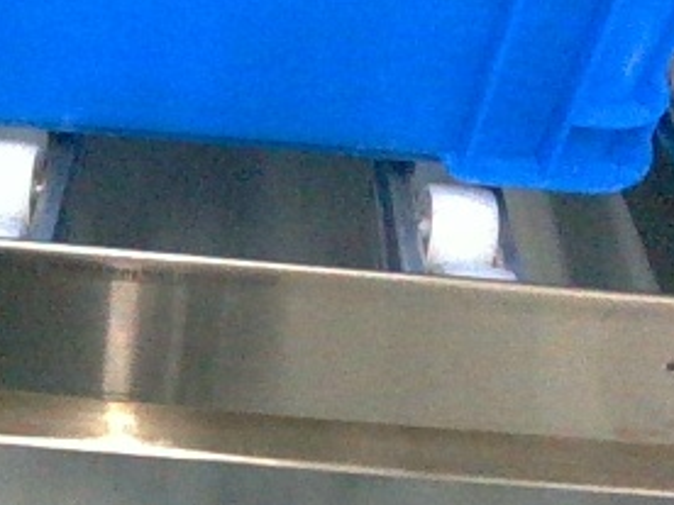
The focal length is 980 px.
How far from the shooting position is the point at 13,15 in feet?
0.857

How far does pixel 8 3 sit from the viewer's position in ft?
0.845

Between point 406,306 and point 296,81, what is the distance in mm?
74

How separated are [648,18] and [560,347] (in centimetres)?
9.9

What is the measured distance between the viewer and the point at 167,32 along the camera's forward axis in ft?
0.872

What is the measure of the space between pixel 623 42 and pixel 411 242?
8.8 cm

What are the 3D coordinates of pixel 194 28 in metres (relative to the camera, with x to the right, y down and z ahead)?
(-0.040, -0.063, 0.265)

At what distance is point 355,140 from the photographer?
301mm

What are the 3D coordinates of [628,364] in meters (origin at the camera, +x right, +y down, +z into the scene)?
(0.086, 0.033, 0.308)

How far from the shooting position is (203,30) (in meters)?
0.266

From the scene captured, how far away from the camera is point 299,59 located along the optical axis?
0.904 ft

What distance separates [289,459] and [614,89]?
155mm

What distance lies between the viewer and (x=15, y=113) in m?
0.289

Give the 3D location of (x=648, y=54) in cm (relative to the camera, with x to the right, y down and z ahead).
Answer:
(8.8, -5.8, 29.1)

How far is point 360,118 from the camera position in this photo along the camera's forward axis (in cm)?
29.5

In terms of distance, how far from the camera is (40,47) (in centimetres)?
27.0
